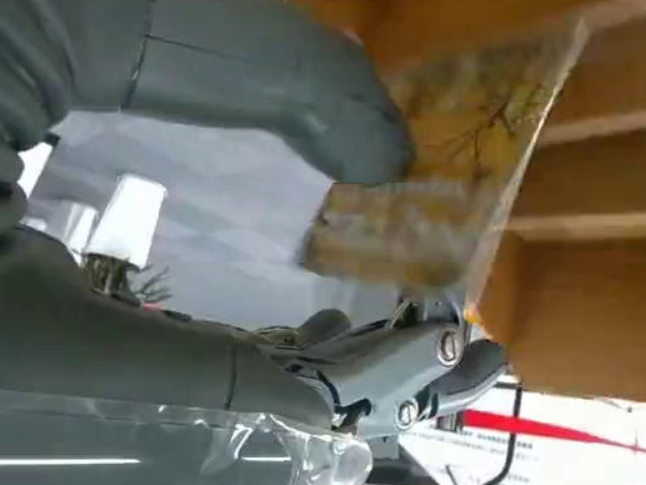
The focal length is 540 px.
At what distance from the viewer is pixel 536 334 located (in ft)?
0.713

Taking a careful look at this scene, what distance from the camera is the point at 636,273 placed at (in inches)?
7.77

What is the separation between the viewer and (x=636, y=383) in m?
0.183

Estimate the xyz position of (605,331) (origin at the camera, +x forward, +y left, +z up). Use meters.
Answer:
(0.198, -0.109, -0.035)

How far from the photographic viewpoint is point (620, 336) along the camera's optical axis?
7.60 inches

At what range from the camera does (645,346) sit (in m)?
0.185

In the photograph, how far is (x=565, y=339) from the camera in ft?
0.682

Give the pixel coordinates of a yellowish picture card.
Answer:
(451, 173)

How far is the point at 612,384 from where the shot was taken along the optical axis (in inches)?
7.43

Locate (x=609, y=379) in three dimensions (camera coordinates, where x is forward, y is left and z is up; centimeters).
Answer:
(19.0, -10.7, -5.1)

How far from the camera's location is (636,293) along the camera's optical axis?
194mm
